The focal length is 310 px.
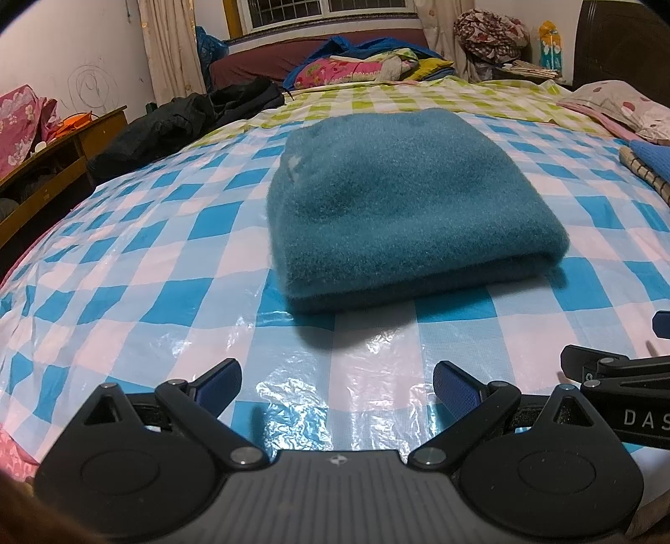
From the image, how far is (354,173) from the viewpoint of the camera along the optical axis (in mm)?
213

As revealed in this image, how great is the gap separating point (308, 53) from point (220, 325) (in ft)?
7.013

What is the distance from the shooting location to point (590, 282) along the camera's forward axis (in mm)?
195

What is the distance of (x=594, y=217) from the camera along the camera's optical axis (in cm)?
25.4

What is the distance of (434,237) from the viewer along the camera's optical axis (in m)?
0.183

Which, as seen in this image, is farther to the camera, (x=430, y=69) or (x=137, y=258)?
(x=430, y=69)

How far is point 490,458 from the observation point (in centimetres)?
5.4

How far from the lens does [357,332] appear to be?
0.199m

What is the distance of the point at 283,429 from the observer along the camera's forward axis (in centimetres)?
15.7

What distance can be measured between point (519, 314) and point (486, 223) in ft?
0.216

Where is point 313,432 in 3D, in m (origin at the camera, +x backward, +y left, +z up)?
(-0.154, 0.013, -0.075)

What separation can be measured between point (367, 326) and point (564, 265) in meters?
0.177

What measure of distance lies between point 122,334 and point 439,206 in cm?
27.3

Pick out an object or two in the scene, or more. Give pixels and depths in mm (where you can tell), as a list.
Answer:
- blue-and-white checked plastic sheet (147, 260): 296 mm
- wooden desk (50, 163)
- fuzzy teal garment (402, 205): 214 mm

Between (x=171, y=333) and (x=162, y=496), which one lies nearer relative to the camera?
(x=162, y=496)

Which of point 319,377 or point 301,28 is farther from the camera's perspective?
point 301,28

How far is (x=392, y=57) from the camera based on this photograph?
1.447 m

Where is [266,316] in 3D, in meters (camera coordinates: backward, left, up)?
(-0.216, 0.050, -0.018)
